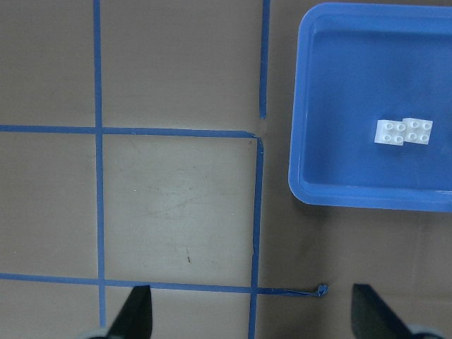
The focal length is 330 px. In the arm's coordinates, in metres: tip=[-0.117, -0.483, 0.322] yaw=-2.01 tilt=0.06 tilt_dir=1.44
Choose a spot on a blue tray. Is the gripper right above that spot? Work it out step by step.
Blue tray: pixel (374, 63)
Going straight down, the gripper lands at: (248, 181)
Offset right in the picture ~ 0.176 m
Offset up in the picture ~ 0.167 m
Picture right, in the arm's axes = (cos(yaw), sin(yaw)) = (cos(-2.01), sin(-2.01)) = (-0.425, -0.905)
Picture up, in the arm's axes = (-sin(yaw), cos(yaw)) = (0.905, -0.425)
Move = offset right * picture right + offset up * picture up = 0.176 * (-0.425, -0.905) + 0.167 * (0.905, -0.425) = (0.076, -0.230) m
New position = tip + move = (-0.117, -0.483) + (0.076, -0.230) = (-0.041, -0.713) m
Length of the move = sqrt(0.076**2 + (-0.230)**2) = 0.242 m
Lined up (within 0.02 m)? 0.242 >= 0.02, so no
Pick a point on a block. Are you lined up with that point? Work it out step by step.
Block: pixel (418, 128)
Going straight down, the gripper lands at: (248, 181)
Offset right in the picture ~ 0.230 m
Offset up in the picture ~ 0.075 m
Picture right, in the arm's axes = (cos(yaw), sin(yaw)) = (cos(-2.01), sin(-2.01)) = (-0.425, -0.905)
Picture up, in the arm's axes = (-sin(yaw), cos(yaw)) = (0.905, -0.425)
Move = offset right * picture right + offset up * picture up = 0.230 * (-0.425, -0.905) + 0.075 * (0.905, -0.425) = (-0.030, -0.240) m
New position = tip + move = (-0.117, -0.483) + (-0.030, -0.240) = (-0.147, -0.723) m
Length of the move = sqrt((-0.030)**2 + (-0.240)**2) = 0.242 m
Lined up (within 0.02 m)? 0.242 >= 0.02, so no
